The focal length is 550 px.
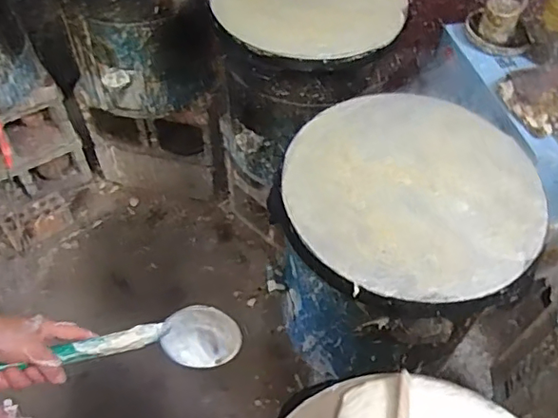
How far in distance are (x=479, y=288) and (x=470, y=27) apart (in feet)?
2.061

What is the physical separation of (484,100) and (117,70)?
84.9 centimetres

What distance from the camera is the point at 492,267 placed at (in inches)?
28.95

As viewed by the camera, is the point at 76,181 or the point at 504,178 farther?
the point at 76,181

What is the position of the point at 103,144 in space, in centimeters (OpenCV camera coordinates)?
(-55.8, -20.5, 175.0)

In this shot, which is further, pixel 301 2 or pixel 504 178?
pixel 301 2

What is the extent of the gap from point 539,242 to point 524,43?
51.5 centimetres

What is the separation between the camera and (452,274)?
73.0 cm

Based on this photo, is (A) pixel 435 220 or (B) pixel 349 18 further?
(B) pixel 349 18

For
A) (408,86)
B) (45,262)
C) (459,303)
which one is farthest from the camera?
(45,262)

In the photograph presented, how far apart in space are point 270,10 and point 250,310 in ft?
2.865

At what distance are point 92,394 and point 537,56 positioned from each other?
4.534ft

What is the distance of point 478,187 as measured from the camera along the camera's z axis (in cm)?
81.5

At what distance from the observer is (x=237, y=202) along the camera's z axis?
1.786 meters

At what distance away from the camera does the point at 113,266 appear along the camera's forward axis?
1.678m

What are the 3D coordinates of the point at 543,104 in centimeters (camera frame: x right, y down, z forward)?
(46.6, -18.5, 95.8)

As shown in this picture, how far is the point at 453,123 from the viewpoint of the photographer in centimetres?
87.5

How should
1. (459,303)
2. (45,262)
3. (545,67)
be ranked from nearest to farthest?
(459,303), (545,67), (45,262)

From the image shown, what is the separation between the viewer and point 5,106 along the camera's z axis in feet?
4.674

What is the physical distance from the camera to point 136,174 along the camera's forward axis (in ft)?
6.011

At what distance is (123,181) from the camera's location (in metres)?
1.876

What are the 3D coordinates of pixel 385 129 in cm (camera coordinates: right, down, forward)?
(16.7, -12.5, 85.6)

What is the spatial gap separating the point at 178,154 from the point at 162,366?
62.6 cm
